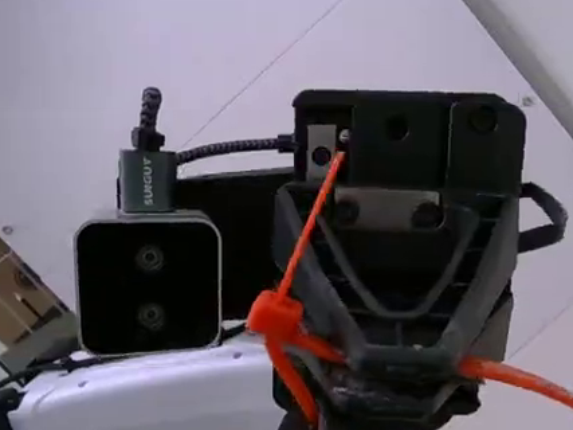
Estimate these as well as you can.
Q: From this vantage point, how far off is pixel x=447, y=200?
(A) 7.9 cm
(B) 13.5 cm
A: B
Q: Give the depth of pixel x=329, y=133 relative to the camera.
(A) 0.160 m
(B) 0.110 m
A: A
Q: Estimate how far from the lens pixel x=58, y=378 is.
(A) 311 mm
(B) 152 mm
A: A
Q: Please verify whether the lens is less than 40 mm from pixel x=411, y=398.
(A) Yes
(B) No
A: B
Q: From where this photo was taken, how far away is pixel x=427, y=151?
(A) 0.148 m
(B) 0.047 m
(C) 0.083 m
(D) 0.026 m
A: A
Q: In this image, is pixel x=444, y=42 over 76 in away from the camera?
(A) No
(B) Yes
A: A
